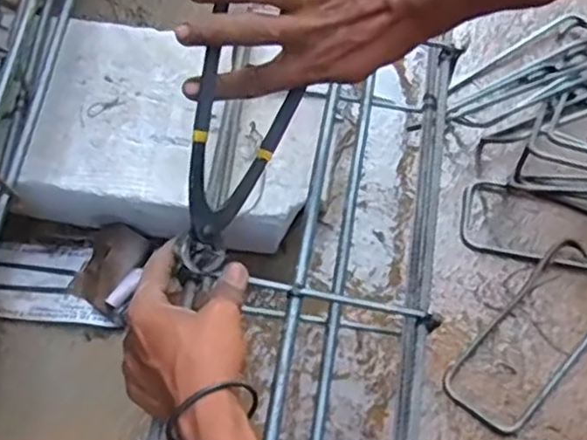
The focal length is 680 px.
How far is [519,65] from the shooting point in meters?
0.749

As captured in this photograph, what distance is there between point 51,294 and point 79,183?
0.369 feet

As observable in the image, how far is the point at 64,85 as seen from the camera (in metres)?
0.643

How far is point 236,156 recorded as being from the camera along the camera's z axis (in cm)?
60.8

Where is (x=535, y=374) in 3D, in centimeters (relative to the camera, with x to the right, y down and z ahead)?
(21.1, 13.5, 59.6)

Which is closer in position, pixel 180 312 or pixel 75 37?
pixel 180 312

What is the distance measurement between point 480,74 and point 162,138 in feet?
1.156

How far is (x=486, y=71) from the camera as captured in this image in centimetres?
74.4

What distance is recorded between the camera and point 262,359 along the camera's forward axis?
61.4 centimetres

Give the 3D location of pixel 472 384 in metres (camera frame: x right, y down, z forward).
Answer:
(0.155, 0.143, 0.590)

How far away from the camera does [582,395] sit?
1.928ft

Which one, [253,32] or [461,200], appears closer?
[253,32]

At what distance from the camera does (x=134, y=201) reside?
23.17 inches

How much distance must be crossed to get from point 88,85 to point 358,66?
31.1 centimetres

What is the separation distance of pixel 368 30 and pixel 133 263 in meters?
0.308

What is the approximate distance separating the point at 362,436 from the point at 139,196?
0.282m

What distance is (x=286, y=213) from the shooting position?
1.914ft

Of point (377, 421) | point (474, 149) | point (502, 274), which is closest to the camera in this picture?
point (377, 421)

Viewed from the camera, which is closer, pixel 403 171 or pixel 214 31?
pixel 214 31

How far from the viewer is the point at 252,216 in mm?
581

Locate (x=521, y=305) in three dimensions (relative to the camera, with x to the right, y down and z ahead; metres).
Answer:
(0.207, 0.078, 0.625)

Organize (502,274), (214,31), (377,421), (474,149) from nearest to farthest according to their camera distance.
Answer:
(214,31), (377,421), (502,274), (474,149)

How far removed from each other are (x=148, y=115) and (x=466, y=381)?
14.71 inches
